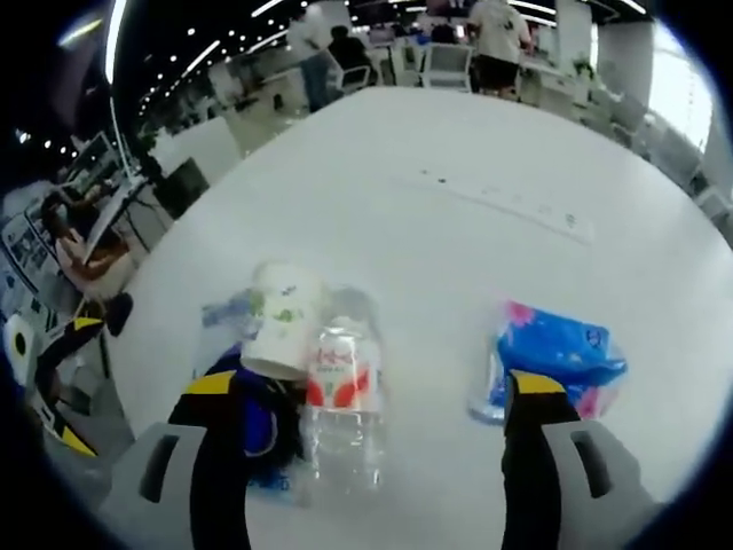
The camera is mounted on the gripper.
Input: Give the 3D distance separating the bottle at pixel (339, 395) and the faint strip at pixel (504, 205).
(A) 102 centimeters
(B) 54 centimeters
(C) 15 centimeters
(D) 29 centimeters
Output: D
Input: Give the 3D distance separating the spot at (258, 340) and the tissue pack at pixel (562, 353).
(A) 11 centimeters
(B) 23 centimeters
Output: B
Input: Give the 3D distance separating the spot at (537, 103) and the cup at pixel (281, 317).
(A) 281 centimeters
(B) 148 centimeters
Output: A
